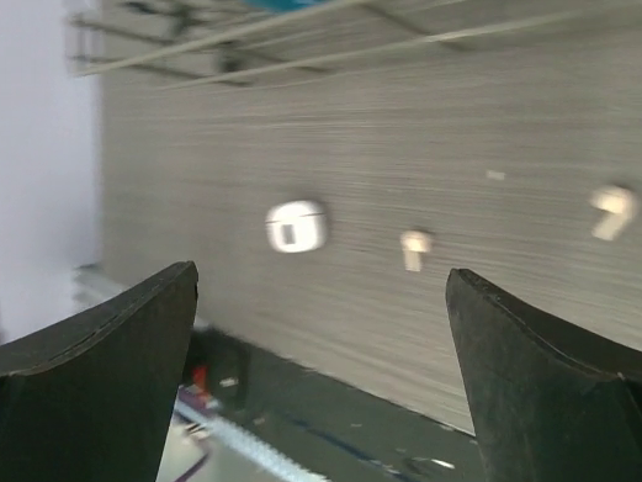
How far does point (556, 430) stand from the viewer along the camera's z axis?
0.263ft

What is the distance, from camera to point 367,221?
394 millimetres

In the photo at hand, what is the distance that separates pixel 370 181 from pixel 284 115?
115 millimetres

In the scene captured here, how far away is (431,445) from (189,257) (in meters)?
0.334

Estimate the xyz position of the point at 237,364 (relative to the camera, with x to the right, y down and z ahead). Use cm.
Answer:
(-8.8, 12.9, 51.4)

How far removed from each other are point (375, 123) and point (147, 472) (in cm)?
31.5

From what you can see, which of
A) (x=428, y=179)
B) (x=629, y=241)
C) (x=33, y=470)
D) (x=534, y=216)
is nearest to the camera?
(x=33, y=470)

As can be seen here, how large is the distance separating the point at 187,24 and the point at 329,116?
14.6 centimetres

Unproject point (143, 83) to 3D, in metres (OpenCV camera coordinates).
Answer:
(-0.220, -0.196, 0.593)

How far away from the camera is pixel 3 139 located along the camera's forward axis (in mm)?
655

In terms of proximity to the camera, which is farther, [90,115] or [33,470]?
[90,115]

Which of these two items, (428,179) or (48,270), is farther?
(48,270)

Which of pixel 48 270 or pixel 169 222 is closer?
pixel 169 222

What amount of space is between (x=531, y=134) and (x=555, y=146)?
16mm

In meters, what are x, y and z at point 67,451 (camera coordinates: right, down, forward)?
(-0.041, 0.034, 0.080)

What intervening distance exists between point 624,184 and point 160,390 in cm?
27.3

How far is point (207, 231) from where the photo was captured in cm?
53.5

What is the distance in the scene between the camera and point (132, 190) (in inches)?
24.89

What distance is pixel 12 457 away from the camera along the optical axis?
6.6cm

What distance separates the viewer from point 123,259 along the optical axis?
664mm

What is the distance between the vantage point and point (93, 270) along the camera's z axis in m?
0.747

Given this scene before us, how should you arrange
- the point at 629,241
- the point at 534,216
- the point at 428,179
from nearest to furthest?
the point at 629,241 → the point at 534,216 → the point at 428,179

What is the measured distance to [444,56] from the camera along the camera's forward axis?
0.336 m
